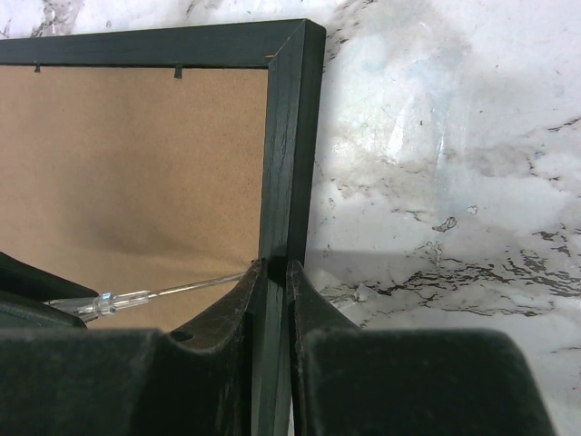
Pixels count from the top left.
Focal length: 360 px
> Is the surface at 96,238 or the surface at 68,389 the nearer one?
the surface at 68,389
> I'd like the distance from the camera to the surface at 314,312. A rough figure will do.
89 millimetres
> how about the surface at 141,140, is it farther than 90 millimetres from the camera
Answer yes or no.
yes
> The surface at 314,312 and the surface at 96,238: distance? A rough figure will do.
201 millimetres
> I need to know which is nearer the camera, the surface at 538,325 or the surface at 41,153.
the surface at 538,325
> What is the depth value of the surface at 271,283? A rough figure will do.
157 millimetres
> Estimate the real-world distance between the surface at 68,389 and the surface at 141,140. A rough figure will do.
180 millimetres
